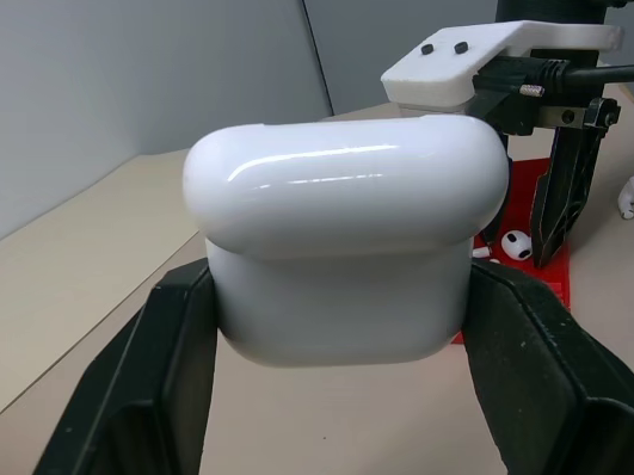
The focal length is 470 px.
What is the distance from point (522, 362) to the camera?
71 mm

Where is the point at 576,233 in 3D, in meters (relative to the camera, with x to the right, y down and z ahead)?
(0.151, -0.002, 0.280)

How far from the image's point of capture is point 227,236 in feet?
0.23

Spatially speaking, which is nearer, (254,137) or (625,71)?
(254,137)

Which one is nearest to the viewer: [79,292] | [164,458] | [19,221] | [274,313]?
[164,458]

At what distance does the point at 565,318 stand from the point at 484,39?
16.4 cm

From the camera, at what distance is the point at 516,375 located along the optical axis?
7.2 centimetres

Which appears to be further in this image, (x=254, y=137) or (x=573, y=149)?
(x=573, y=149)

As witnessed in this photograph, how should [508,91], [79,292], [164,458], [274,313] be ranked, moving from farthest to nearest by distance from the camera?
[79,292] → [508,91] → [274,313] → [164,458]

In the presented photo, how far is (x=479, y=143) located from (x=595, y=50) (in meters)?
0.19

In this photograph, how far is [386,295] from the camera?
0.278 ft

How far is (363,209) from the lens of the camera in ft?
0.23

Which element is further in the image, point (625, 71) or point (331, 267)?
point (625, 71)

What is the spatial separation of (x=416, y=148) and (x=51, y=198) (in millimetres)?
797

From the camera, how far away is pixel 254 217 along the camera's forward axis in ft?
0.23

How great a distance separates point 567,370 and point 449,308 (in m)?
0.03

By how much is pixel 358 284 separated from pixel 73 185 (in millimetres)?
809

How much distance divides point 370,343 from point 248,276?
0.03m

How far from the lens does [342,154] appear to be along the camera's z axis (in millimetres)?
70

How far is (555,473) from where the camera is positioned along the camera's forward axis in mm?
64

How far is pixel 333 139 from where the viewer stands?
2.82 inches

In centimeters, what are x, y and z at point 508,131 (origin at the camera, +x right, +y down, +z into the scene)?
(8.3, -4.6, 20.9)

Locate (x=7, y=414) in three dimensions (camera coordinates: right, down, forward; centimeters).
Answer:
(-18.5, 10.7, 26.8)
